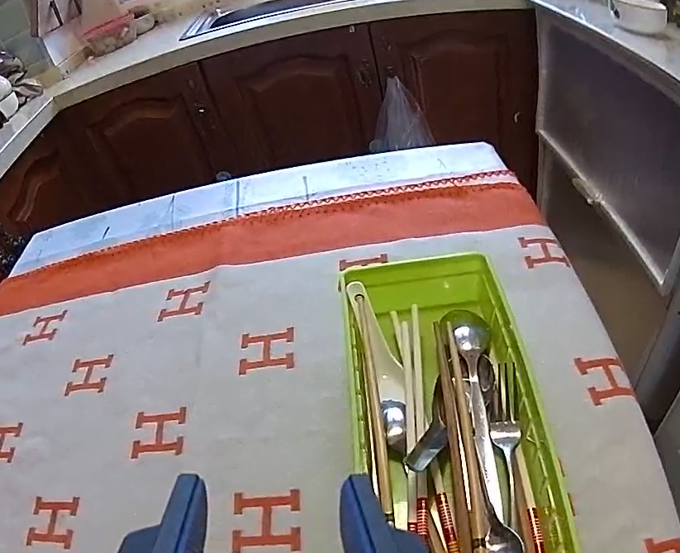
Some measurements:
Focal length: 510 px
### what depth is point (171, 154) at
110.7 cm.

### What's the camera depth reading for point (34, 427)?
37.7 cm.

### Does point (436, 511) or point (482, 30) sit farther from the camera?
Point (482, 30).

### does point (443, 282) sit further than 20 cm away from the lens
Yep.

